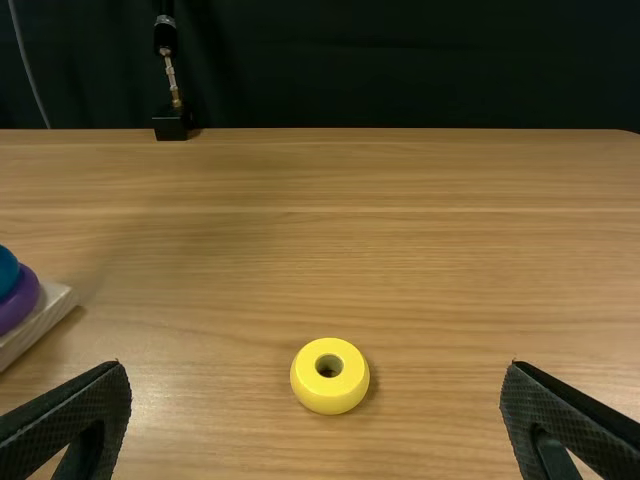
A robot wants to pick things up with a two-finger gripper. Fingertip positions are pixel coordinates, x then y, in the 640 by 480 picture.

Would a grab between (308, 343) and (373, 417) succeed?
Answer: Yes

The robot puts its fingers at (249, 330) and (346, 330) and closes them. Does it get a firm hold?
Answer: No

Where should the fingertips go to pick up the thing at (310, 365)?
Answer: [[274, 381], [385, 385]]

